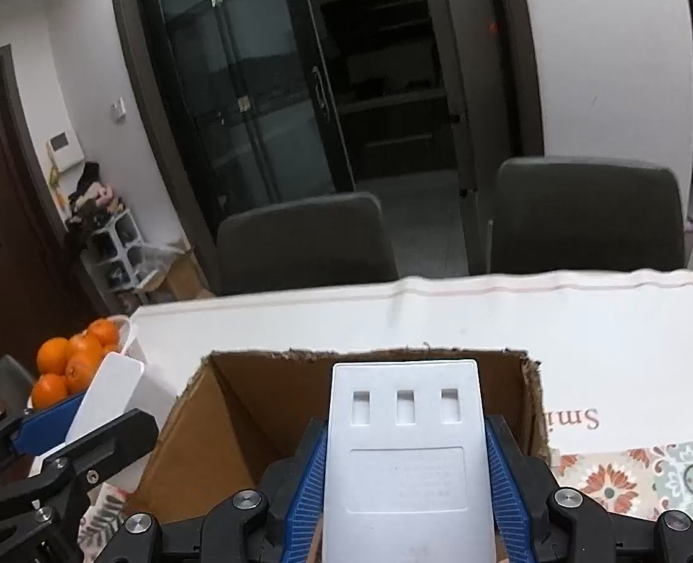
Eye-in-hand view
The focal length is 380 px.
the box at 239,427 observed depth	0.295 m
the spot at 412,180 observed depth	3.214 m
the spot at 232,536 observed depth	0.060 m
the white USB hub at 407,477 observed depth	0.092 m
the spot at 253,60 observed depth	1.310 m
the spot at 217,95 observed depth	1.430 m
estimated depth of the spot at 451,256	1.990 m
